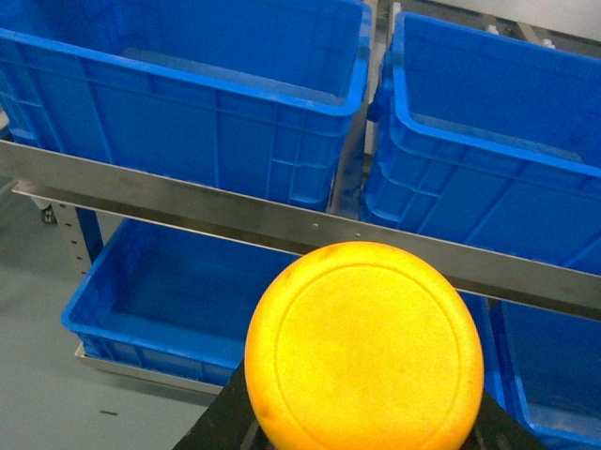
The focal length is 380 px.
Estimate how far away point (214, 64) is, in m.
0.652
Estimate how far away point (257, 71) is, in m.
0.649
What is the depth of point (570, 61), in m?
0.578
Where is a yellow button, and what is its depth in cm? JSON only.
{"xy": [363, 343], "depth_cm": 6.7}
